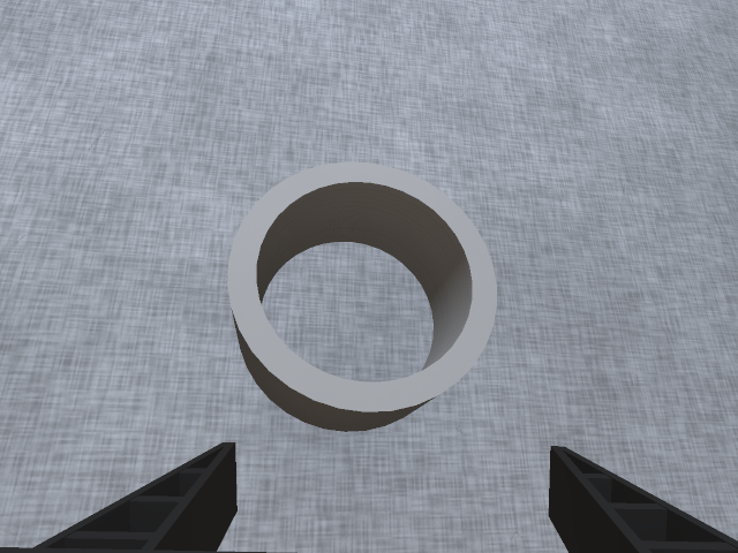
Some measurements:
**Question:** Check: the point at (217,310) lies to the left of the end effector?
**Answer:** yes

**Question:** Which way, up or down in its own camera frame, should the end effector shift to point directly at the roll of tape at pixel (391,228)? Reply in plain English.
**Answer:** Move the hand up.

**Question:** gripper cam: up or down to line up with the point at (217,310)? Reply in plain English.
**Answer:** Up, in its own frame.

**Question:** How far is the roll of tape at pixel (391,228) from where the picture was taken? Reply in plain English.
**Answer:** Somewhere near 21.3 centimeters.

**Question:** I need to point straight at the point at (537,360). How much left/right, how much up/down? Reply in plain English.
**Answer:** 6.7 centimeters right and 0.2 centimeters up, roughly.

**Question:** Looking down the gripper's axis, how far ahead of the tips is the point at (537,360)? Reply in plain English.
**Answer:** Approximately 10.6 centimeters.

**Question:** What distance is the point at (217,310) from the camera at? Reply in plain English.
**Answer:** Roughly 20.6 centimeters.

